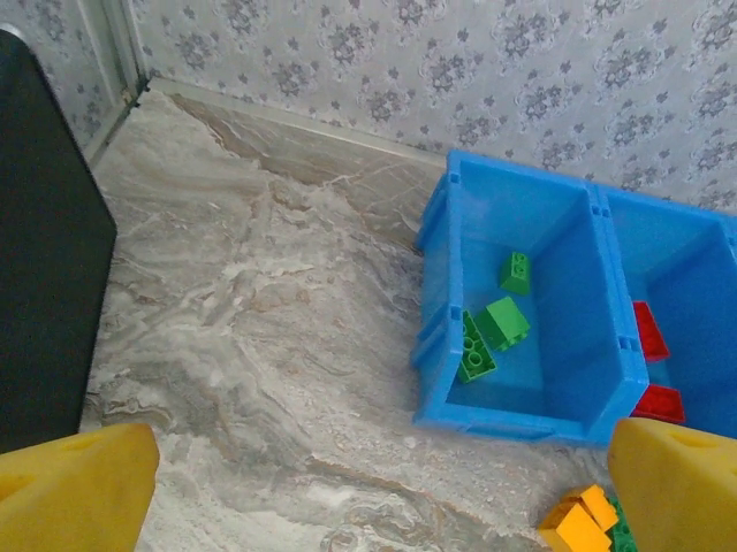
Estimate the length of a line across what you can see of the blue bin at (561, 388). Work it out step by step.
Real size ≈ 25.0 cm
Opposite edges: (531, 441), (592, 184)
Apparent size = √((592 - 531)² + (441 - 184)²) = 264 px
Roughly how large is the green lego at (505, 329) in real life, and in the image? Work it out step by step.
Real size ≈ 4.5 cm
Opposite edges: (489, 304), (515, 344)
Apparent size = √((515 - 489)² + (344 - 304)²) = 48 px
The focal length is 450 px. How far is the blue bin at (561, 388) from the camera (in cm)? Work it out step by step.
Distance = focal length × real size / apparent size = 450 × 25.0 / 264 = 42.6 cm
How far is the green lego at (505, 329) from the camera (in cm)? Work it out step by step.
Distance = focal length × real size / apparent size = 450 × 4.5 / 48 = 42.2 cm
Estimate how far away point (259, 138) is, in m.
0.530
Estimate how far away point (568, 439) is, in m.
0.377
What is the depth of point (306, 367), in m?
0.409
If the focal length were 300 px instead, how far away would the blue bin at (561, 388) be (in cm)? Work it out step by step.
Distance = focal length × real size / apparent size = 300 × 25.0 / 264 = 28.4 cm
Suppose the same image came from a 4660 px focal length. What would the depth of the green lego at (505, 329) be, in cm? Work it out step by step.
Distance = focal length × real size / apparent size = 4660 × 4.5 / 48 = 436.9 cm
